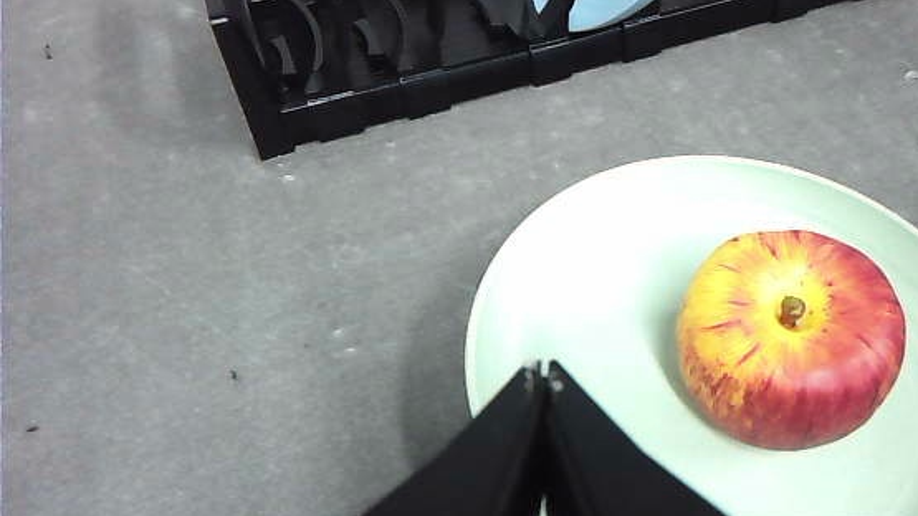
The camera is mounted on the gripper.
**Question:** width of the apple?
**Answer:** Around 7.3 centimeters

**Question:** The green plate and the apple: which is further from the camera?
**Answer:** The green plate

